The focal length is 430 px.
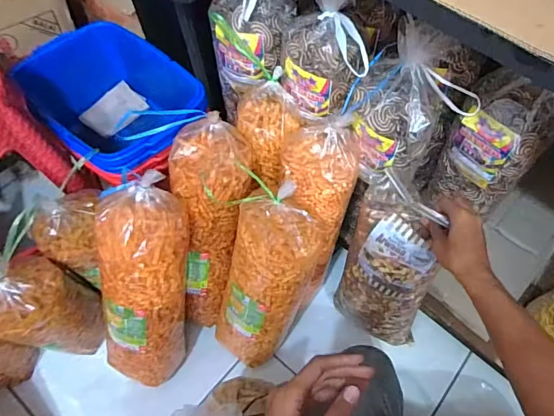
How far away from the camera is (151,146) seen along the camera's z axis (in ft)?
3.187

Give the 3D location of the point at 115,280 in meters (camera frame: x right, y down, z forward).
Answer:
(-0.264, 0.120, 0.768)

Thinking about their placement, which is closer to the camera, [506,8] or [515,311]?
[506,8]

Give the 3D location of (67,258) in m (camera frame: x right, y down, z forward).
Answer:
(-0.395, 0.096, 0.894)

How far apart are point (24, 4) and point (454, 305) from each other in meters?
1.203

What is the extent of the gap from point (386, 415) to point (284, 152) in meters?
0.506

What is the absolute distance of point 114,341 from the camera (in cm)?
87.5

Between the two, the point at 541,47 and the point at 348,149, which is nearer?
the point at 541,47

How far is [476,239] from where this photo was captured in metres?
0.593

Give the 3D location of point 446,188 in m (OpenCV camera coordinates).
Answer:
(0.372, -0.042, 0.900)

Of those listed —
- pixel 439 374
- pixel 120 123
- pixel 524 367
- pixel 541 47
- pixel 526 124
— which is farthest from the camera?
pixel 120 123

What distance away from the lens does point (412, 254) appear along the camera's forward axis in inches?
28.16

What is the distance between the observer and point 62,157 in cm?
100.5

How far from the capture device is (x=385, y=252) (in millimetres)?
743

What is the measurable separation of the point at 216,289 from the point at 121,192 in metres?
0.305

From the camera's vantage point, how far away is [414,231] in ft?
2.290

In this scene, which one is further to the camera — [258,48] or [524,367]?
[258,48]

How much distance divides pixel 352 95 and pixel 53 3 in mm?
800

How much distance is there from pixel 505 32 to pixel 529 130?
1.094ft

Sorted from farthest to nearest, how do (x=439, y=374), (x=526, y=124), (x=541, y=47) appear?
1. (x=439, y=374)
2. (x=526, y=124)
3. (x=541, y=47)

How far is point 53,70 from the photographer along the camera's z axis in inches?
46.31

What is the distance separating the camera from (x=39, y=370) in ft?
3.446

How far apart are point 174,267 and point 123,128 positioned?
2.054 ft
